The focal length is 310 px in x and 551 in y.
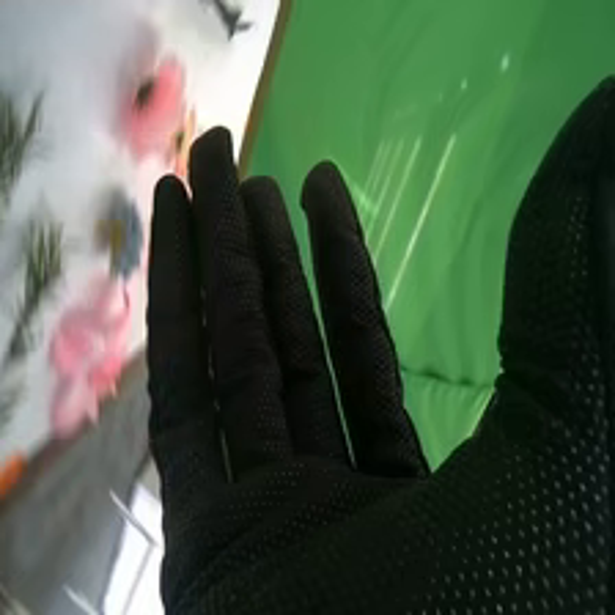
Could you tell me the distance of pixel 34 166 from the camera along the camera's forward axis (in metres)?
0.16

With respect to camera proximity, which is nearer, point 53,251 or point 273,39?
point 53,251

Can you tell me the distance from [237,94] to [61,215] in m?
0.23

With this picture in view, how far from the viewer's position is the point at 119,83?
18.9cm

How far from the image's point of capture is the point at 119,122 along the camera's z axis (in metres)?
0.20

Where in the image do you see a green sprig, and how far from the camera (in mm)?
[39, 262], 176 mm

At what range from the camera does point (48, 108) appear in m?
0.15

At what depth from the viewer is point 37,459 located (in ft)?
0.74

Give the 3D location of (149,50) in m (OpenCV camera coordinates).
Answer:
(-0.107, -0.095, 0.205)

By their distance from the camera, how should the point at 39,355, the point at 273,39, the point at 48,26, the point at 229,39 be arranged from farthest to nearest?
the point at 273,39
the point at 229,39
the point at 39,355
the point at 48,26

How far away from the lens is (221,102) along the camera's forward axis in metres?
0.34

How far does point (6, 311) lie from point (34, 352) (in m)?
0.03

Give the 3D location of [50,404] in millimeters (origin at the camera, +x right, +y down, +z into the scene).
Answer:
(-184, 40, 218)

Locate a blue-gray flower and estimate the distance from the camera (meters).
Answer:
[122, 234], 0.221 meters

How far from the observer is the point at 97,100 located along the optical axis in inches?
7.02

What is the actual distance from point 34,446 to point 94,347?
0.05m

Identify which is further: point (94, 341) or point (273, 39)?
point (273, 39)

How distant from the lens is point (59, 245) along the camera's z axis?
0.606 feet
